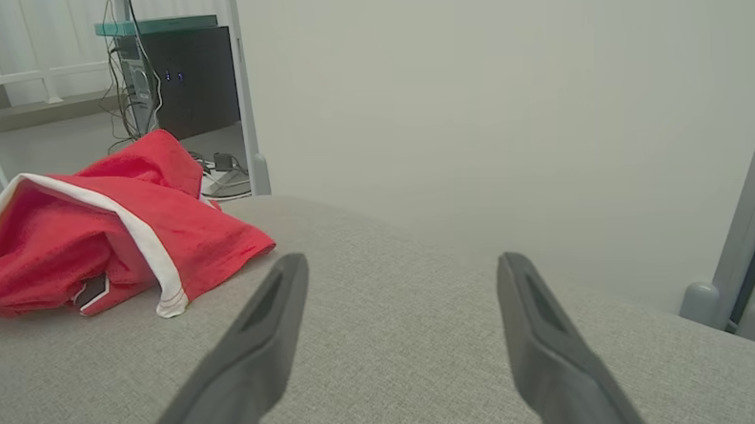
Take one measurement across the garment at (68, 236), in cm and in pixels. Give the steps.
True span ~ 11.2 cm
Opposite edges: (49, 175), (94, 314)
Apparent span = sqrt((94 - 49)**2 + (314 - 175)**2) = 146 px
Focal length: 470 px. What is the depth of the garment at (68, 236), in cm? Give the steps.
Depth = focal length * true span / apparent span = 470 * 11.2 / 146 = 36.1 cm
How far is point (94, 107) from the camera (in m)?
2.672
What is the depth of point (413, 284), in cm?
40.6
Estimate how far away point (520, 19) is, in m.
0.663
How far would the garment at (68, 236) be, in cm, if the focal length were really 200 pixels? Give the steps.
Depth = focal length * true span / apparent span = 200 * 11.2 / 146 = 15.3 cm
